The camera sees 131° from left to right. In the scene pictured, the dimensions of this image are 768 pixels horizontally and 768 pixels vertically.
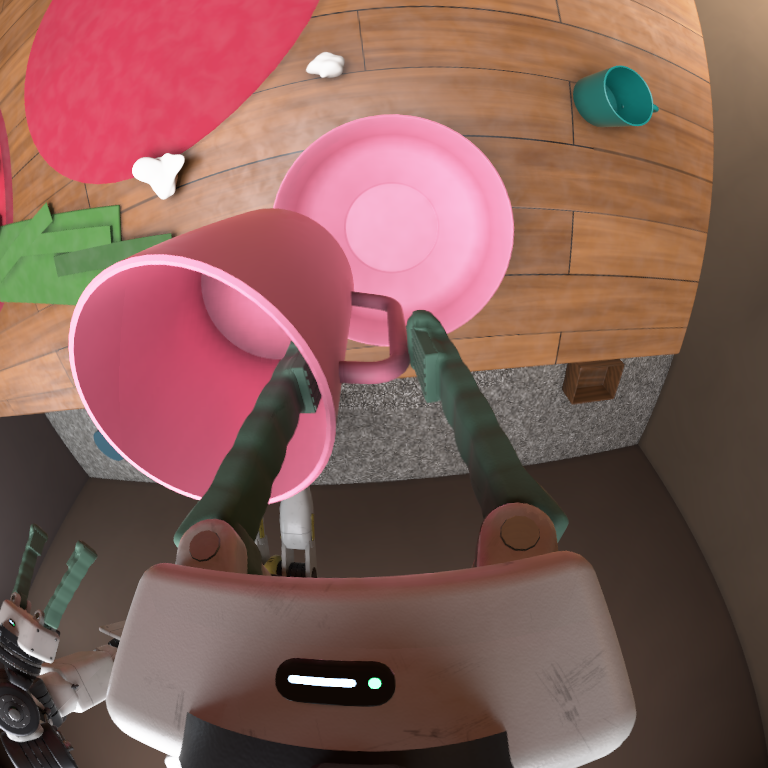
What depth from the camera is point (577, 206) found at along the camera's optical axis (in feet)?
1.51

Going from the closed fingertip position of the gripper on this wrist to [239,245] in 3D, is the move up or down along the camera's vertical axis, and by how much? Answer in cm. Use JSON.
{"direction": "up", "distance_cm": 4.0}

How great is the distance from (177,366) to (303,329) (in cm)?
16.7

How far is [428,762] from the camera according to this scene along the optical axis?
0.071 feet

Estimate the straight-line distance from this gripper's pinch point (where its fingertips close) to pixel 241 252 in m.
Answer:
0.08

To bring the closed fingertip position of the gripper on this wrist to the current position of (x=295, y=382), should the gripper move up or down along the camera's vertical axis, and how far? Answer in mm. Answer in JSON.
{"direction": "down", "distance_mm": 20}

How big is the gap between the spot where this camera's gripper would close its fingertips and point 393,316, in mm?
41

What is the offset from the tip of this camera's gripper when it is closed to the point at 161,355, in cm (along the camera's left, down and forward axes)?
(15.8, -0.1, 3.7)

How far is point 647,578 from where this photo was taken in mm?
1146

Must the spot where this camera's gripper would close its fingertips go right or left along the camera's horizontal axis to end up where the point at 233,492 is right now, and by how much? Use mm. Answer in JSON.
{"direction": "left", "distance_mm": 36}

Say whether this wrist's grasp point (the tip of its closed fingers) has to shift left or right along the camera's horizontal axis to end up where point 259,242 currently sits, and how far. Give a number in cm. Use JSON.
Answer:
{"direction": "left", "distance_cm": 5.1}

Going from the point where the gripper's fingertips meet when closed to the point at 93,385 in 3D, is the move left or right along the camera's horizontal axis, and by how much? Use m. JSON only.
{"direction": "left", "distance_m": 0.158}

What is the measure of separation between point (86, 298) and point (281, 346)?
8.08 inches

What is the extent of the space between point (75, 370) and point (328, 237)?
7.64 inches

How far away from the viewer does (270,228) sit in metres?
0.17

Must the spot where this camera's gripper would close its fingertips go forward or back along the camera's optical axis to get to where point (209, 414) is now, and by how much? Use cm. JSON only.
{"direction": "forward", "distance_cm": 5.6}

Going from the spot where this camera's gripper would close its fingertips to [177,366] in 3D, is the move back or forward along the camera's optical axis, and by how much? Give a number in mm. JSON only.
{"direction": "forward", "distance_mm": 53}

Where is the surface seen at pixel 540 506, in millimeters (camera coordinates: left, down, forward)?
(-39, 31, 74)

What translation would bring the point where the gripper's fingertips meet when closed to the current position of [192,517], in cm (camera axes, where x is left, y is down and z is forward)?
(4.7, 5.8, -9.5)

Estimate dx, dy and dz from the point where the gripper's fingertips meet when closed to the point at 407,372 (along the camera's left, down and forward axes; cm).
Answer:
(-5.4, -0.2, 48.1)
